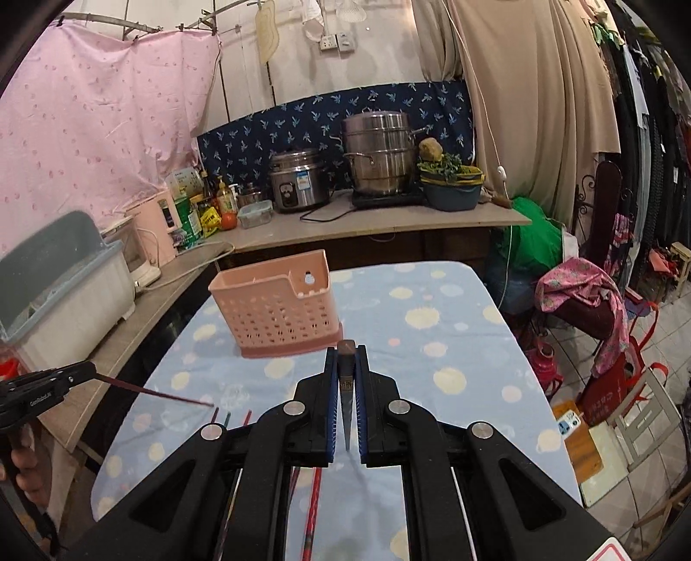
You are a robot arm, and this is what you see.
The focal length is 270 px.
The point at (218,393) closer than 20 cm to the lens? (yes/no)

No

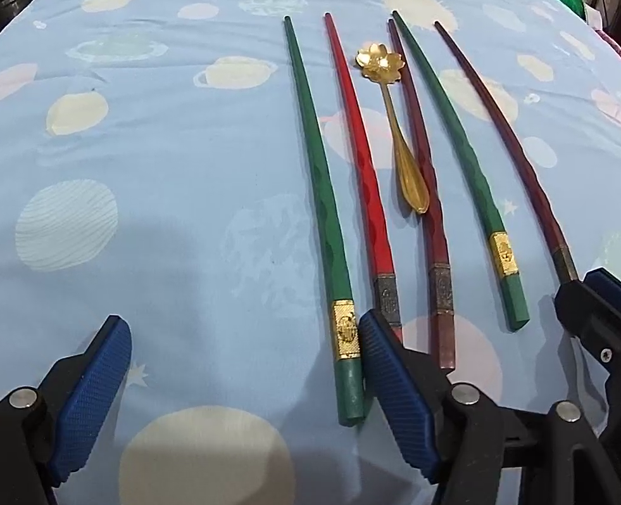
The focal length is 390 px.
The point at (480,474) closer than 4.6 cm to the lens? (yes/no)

No

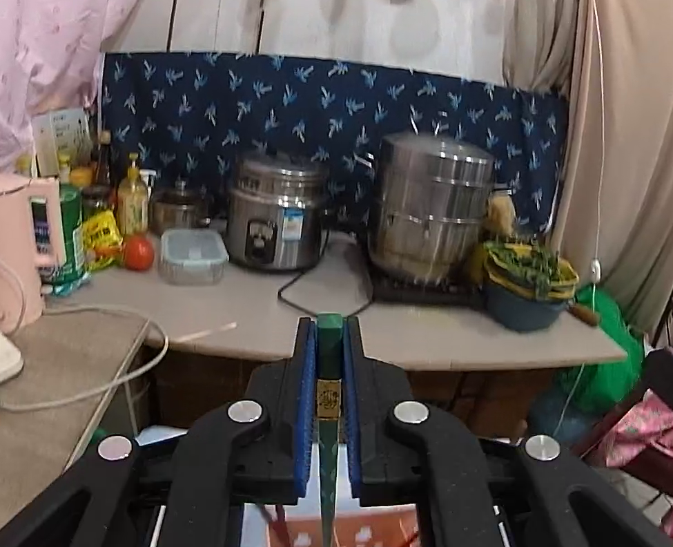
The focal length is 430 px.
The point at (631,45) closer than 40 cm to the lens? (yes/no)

No

